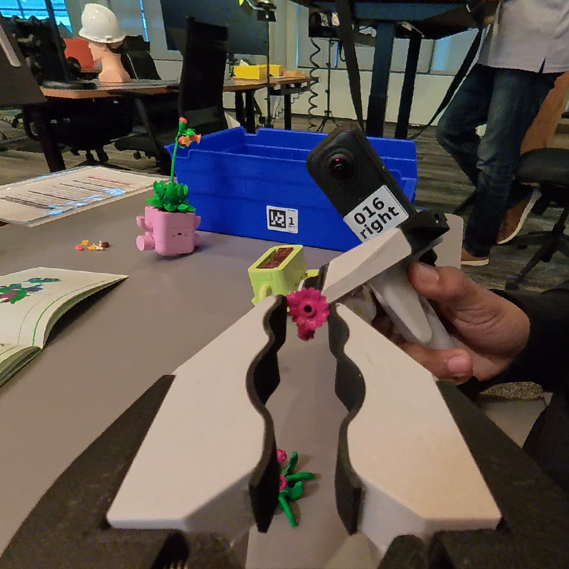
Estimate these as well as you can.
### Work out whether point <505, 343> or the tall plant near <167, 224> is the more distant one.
the tall plant near <167, 224>

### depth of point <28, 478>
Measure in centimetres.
20.8 centimetres

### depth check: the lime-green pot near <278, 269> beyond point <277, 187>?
no

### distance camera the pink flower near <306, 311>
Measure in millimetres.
138 millimetres

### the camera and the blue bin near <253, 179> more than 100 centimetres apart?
no

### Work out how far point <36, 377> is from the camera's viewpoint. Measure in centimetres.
28.3 centimetres

